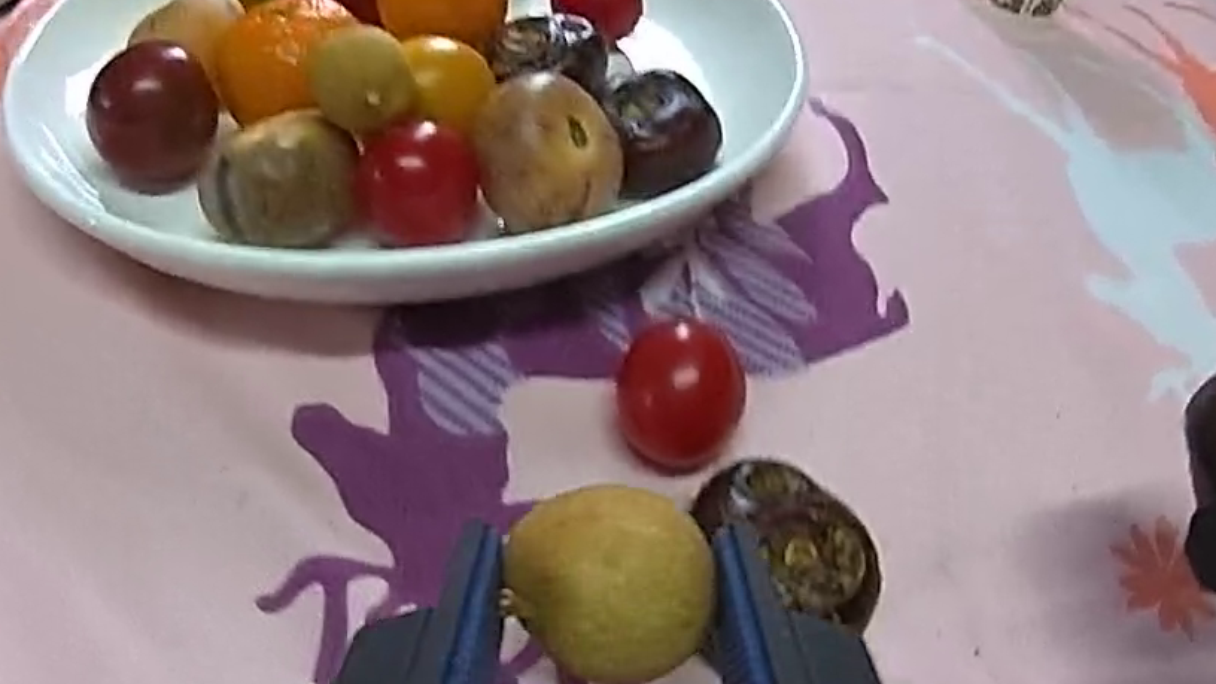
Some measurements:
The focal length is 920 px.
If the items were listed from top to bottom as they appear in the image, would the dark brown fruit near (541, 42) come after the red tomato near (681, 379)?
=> No.
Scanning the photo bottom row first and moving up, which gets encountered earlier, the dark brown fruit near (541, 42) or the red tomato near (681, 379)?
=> The red tomato.
